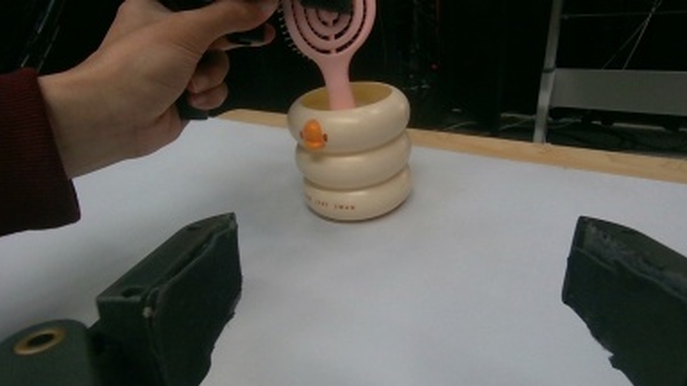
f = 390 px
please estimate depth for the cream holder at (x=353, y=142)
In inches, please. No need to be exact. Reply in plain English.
The depth of the cream holder at (x=353, y=142) is 12 inches.
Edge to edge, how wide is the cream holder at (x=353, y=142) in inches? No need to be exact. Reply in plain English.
Measured across, the cream holder at (x=353, y=142) comes to 4 inches.
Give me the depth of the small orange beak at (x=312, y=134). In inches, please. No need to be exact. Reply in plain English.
In camera coordinates, the small orange beak at (x=312, y=134) has a depth of 12 inches.
